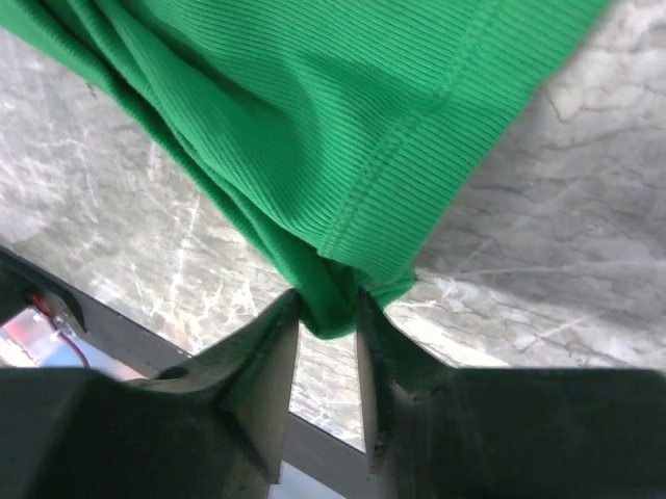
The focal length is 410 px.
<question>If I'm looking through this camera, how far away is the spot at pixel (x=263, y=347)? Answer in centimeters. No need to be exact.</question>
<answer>Close to 9 centimeters.</answer>
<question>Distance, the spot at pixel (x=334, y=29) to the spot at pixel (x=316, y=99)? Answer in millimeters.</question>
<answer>Roughly 19 millimeters in a straight line.</answer>
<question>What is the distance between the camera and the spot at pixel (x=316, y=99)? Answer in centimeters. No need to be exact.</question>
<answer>I'd say 12 centimeters.</answer>
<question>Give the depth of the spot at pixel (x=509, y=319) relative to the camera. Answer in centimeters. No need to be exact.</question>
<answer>About 15 centimeters from the camera.</answer>
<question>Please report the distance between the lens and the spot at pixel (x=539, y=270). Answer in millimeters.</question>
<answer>134 millimeters.</answer>
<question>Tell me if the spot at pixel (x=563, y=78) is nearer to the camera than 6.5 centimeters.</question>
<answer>Nope</answer>
